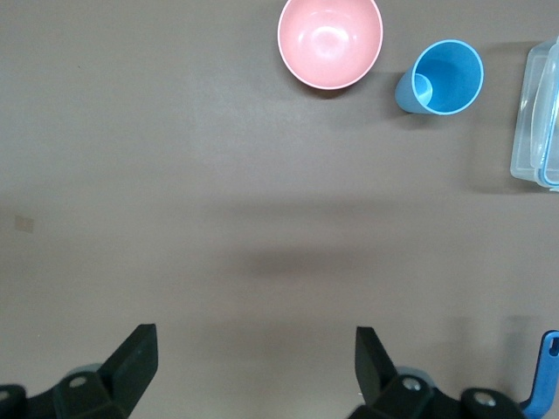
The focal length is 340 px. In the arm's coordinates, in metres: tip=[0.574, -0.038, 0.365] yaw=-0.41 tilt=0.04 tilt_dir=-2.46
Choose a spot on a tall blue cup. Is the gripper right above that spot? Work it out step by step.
Tall blue cup: pixel (444, 78)
Going straight down, the gripper lands at: (276, 214)
Gap right in the image ≈ 0.230 m
Gap up in the image ≈ 0.191 m
Image right, in the arm's axes = (cos(yaw), sin(yaw)) = (cos(-0.41), sin(-0.41)) = (0.917, -0.399)
Image up, in the arm's axes = (-sin(yaw), cos(yaw)) = (0.399, 0.917)
Move = gap right · image right + gap up · image up = 0.230 · (0.917, -0.399) + 0.191 · (0.399, 0.917) = (0.287, 0.083) m
Goal = tip + move = (0.574, -0.038) + (0.287, 0.083) = (0.861, 0.045) m
Distance to move = √(0.287² + 0.083²) = 0.299 m
Lined up (within 0.02 m)? 0.299 ≥ 0.02, so no
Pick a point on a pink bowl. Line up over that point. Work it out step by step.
Pink bowl: pixel (329, 43)
Going straight down, the gripper lands at: (276, 214)
Gap right in the image ≈ 0.078 m
Gap up in the image ≈ 0.243 m
Image right, in the arm's axes = (cos(yaw), sin(yaw)) = (cos(-0.41), sin(-0.41)) = (0.917, -0.399)
Image up, in the arm's axes = (-sin(yaw), cos(yaw)) = (0.399, 0.917)
Move = gap right · image right + gap up · image up = 0.078 · (0.917, -0.399) + 0.243 · (0.399, 0.917) = (0.168, 0.192) m
Goal = tip + move = (0.574, -0.038) + (0.168, 0.192) = (0.742, 0.154) m
Distance to move = √(0.168² + 0.192²) = 0.255 m
Lined up before the move (within 0.02 m)? 0.255 ≥ 0.02, so no
